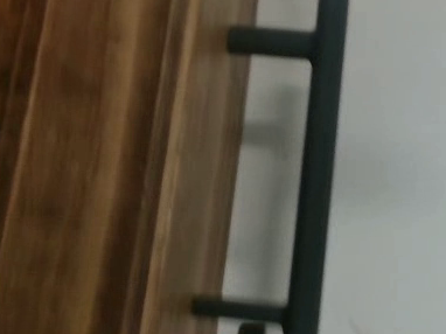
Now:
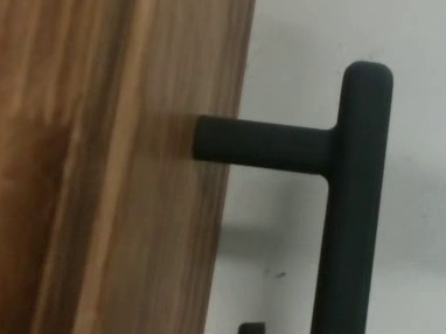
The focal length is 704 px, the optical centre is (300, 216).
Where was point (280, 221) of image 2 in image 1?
[289, 118]
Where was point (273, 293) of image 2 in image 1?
[285, 168]
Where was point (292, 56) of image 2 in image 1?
[294, 6]
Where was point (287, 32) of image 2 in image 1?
out of view
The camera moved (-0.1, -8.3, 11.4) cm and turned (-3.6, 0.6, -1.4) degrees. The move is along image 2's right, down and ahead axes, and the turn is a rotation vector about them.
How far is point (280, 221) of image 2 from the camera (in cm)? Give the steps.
Match in image 1: (289, 118)
Lens distortion: small
Corrected for the turn = (289, 118) rotated by (3.6, -0.6, 1.4) degrees = (284, 72)
Disparity in y = 72 − 221 = -149 px
Pixels from centre = 72 − 216 = -144 px
Depth = (focal length × move down − pixels from centre × move ahead) ÷ disparity = (704 × (-8.3) − (-144) × 11.4) ÷ (-149) = (-5843.2 − (-1641.6)) ÷ (-149) = -4201.6 ÷ (-149) = 28.2 cm
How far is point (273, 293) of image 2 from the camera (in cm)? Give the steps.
Match in image 1: (285, 168)
Lens distortion: small
Corrected for the turn = (285, 168) rotated by (3.6, -0.6, 1.4) degrees = (279, 123)
Disparity in y = 123 − 293 = -170 px
Pixels from centre = 123 − 216 = -93 px
Depth = (focal length × move down − pixels from centre × move ahead) ÷ disparity = (704 × (-8.3) − (-93) × 11.4) ÷ (-170) = (-5843.2 − (-1060.2)) ÷ (-170) = -4783 ÷ (-170) = 28.1 cm
